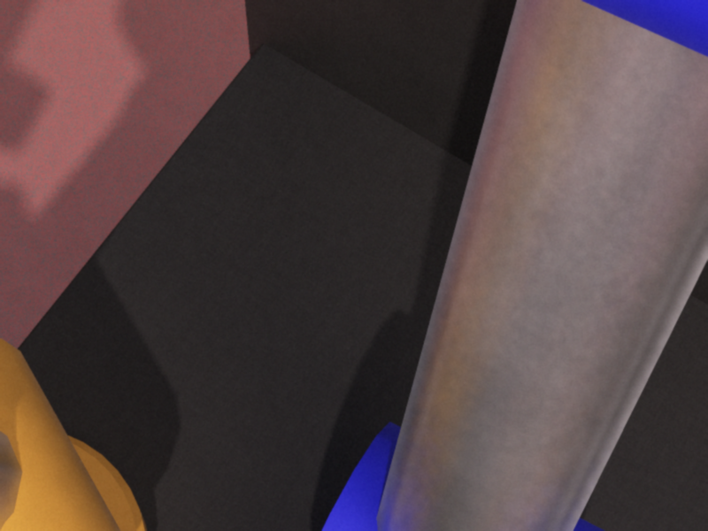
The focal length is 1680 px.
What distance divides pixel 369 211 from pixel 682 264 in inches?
18.45

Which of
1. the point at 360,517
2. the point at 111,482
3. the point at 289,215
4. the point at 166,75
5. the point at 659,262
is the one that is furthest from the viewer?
the point at 166,75

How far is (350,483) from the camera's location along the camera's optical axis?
2.468ft

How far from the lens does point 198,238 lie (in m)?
0.963

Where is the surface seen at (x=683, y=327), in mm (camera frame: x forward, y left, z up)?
(943, -186, -35)

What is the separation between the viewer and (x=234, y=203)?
97.2cm

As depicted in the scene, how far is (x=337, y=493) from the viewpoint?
0.903 meters

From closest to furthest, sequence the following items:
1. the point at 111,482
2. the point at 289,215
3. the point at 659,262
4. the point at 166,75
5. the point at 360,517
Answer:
the point at 659,262 → the point at 360,517 → the point at 111,482 → the point at 289,215 → the point at 166,75

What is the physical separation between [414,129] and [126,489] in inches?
10.91

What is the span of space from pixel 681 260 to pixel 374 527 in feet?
0.910

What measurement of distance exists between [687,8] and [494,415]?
22.6 centimetres

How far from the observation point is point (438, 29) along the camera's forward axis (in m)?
0.878

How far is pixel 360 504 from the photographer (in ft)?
2.456

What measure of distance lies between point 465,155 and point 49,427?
1.071 feet

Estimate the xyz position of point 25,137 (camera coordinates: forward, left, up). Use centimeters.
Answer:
(204.7, 40.2, 15.6)

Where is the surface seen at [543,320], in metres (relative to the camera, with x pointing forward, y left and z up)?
(0.534, -0.061, -0.018)

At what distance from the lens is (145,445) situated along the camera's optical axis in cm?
91.3

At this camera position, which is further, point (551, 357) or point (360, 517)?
point (360, 517)

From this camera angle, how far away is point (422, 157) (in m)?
0.985

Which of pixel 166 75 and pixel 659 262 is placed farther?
pixel 166 75

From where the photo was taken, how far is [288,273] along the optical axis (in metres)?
0.955

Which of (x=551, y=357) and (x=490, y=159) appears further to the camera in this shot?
(x=551, y=357)

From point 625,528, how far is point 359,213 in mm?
234
